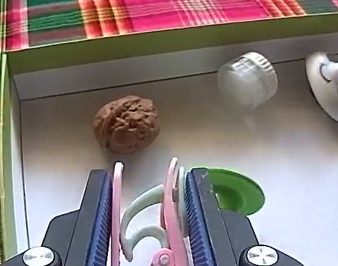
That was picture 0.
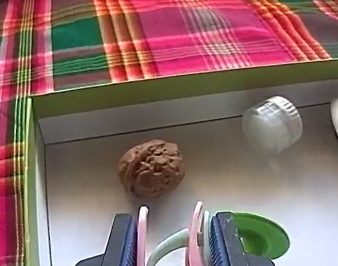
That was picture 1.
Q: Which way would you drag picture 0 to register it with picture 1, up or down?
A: down
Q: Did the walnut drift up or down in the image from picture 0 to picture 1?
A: down
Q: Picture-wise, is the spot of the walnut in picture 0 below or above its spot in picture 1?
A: above
